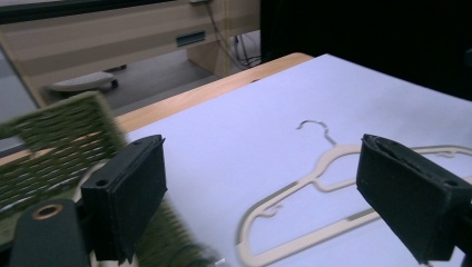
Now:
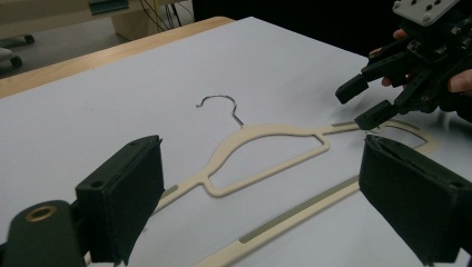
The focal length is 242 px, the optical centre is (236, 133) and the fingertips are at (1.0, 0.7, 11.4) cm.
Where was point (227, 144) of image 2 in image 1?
[326, 157]
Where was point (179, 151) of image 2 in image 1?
[291, 160]
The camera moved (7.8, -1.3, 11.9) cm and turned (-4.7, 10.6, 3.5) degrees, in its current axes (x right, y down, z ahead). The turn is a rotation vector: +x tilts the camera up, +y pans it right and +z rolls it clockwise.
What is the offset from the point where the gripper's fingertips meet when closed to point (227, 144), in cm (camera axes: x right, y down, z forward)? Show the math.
Same point in image 1: (326, 157)
Lens distortion: small
Corrected for the turn = (326, 157) rotated by (4.7, -10.6, -3.5) degrees = (278, 132)
Disparity in x = 278 - 227 = 51 px
Pixels from centre = 278 - 236 = 42 px
Depth = (focal length * move right - pixels from centre * move ahead) / disparity = (242 * 7.8 - 42 * 11.9) / 51 = (1887.6 - 499.8) / 51 = 1387.8 / 51 = 27.2 cm
Right of the camera = (x - centre x) * depth / focal length = (227 - 236) * 27.2 / 242 = -1.0 cm
Down from the camera = (y - centre y) * depth / focal length = (144 - 133) * 27.2 / 242 = 1.2 cm
From the fingertips = (right, down, depth) - fingertips = (-1.0, 1.2, 27.2) - (1.0, 0.7, 11.4) = (-2.0, 0.5, 15.8) cm
Between the fingers? no
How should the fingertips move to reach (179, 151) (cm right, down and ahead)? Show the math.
Same point in image 1: (291, 160)
Lens distortion: small
Corrected for the turn = (291, 160) rotated by (4.7, -10.6, -3.5) degrees = (246, 138)
Disparity in x = 246 - 179 = 67 px
Pixels from centre = 246 - 236 = 10 px
Depth = (focal length * move right - pixels from centre * move ahead) / disparity = (242 * 7.8 - 10 * 11.9) / 67 = (1887.6 - 119) / 67 = 1768.6 / 67 = 26.4 cm
Right of the camera = (x - centre x) * depth / focal length = (179 - 236) * 26.4 / 242 = -6.2 cm
Down from the camera = (y - centre y) * depth / focal length = (151 - 133) * 26.4 / 242 = 2.0 cm
From the fingertips = (right, down, depth) - fingertips = (-6.2, 2.0, 26.4) - (1.0, 0.7, 11.4) = (-7.2, 1.3, 15.0) cm
Between the fingers? no
